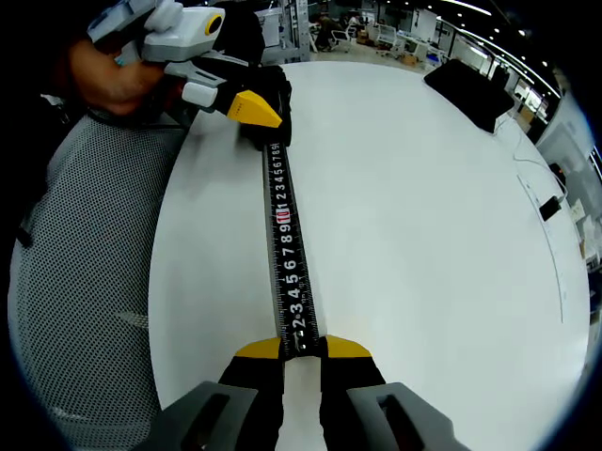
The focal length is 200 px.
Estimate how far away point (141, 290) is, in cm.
15.5
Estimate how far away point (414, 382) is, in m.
0.105
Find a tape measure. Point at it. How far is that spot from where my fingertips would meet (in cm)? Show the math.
Where the fingertips would meet: pixel (308, 329), depth ~ 12.5 cm
Tape measure: pixel (297, 324), depth ~ 11.0 cm
Forward = object depth - fingertip depth = 11.0 - 12.5 = -1.5 cm
Right of the fingertips ~ -0.7 cm
Down from the fingertips ~ -1.1 cm
Distance = sqrt(forward**2 + right**2 + down**2) = sqrt((-1.5)**2 + (-0.7)**2 + (-1.1)**2) = 2.0 cm
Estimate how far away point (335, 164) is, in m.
0.188
